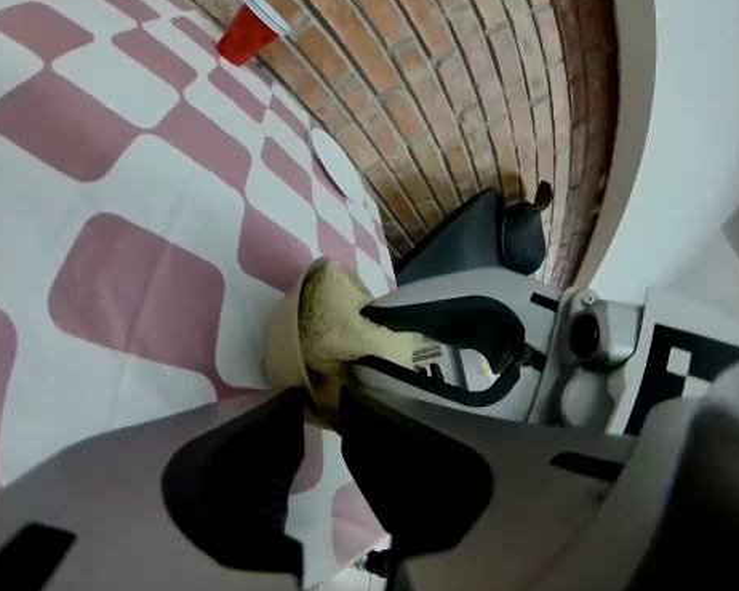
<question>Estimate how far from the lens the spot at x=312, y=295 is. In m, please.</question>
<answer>Roughly 0.141 m</answer>
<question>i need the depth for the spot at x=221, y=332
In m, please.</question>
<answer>Roughly 0.123 m</answer>
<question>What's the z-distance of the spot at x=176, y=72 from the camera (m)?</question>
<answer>Roughly 0.126 m</answer>
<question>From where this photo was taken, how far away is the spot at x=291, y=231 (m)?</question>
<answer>Roughly 0.219 m</answer>
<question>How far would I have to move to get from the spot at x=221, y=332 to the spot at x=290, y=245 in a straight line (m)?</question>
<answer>Roughly 0.110 m</answer>
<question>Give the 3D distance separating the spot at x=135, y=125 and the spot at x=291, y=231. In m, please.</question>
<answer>Roughly 0.158 m</answer>
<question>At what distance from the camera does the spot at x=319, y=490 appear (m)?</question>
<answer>Roughly 0.146 m</answer>
